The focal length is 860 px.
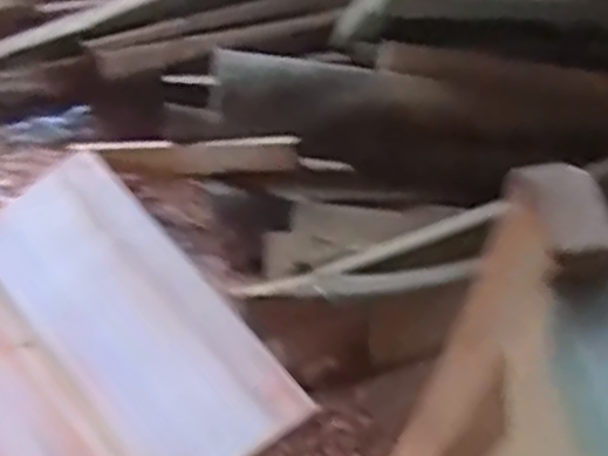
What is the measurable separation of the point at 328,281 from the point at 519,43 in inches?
25.67

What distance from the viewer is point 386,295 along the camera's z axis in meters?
1.31

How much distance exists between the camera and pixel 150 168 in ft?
5.00

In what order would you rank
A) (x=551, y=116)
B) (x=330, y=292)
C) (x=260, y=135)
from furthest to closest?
(x=551, y=116) → (x=260, y=135) → (x=330, y=292)

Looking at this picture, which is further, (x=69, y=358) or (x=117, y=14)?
(x=117, y=14)

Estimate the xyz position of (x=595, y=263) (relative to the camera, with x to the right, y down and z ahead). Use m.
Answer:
(0.126, 0.015, 0.374)

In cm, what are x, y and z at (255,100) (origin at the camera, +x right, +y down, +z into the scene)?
(-8.1, -21.5, 144.3)

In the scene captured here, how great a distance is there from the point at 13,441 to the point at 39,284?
17.2cm

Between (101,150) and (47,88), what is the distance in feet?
0.77

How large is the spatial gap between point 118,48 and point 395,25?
0.50m

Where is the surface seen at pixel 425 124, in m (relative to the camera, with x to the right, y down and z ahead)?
(0.207, -0.176, 1.471)

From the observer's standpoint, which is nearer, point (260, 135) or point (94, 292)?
point (94, 292)

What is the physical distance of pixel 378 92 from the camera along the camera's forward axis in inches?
58.26

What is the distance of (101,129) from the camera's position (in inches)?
65.20

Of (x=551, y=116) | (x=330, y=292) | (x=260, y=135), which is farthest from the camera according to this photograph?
(x=551, y=116)

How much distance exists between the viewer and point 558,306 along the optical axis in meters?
0.38

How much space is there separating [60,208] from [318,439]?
552 mm

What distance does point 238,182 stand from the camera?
150.0 cm

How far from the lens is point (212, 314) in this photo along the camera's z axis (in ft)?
3.25

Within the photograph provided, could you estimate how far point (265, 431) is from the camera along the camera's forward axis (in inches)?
37.73

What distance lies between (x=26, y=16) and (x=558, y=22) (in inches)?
40.80

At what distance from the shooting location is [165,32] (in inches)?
61.08

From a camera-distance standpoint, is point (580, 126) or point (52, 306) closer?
point (52, 306)
